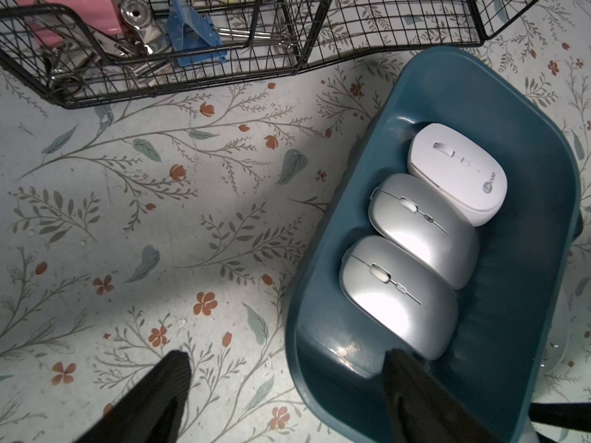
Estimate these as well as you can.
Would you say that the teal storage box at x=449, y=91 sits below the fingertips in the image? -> No.
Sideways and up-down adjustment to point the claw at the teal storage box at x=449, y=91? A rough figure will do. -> 0.14 metres right and 0.09 metres up in the tool frame.
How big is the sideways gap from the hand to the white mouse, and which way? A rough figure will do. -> 0.14 metres right to line up with the white mouse.
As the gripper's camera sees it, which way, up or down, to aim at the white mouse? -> Should be up.
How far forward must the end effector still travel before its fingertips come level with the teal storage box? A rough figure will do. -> Roughly 0.17 metres.
